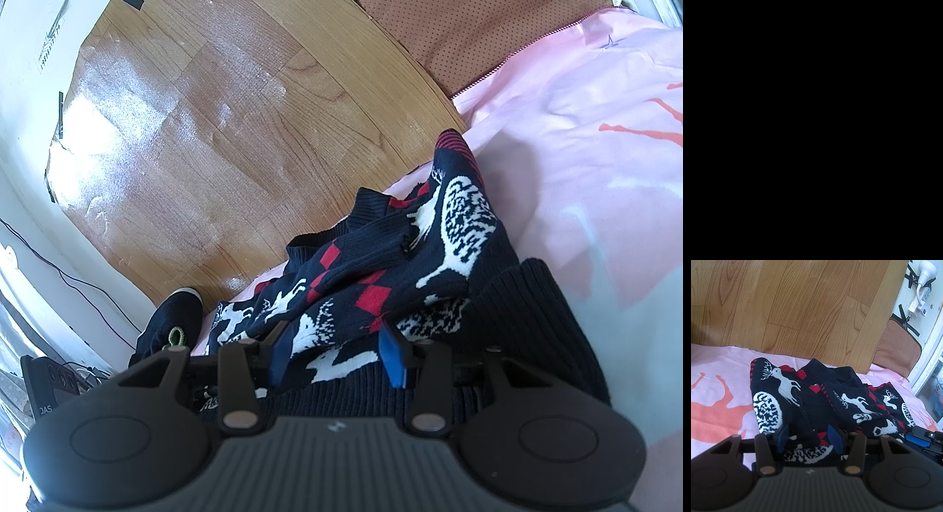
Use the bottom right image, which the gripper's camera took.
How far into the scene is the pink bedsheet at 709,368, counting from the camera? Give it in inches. 8.6
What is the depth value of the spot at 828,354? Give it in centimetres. 45.0
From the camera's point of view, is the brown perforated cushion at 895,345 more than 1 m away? No.
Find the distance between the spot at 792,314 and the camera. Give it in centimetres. 34.7
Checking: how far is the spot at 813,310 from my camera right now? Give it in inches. 14.1
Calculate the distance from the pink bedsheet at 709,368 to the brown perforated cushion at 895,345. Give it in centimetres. 61.0
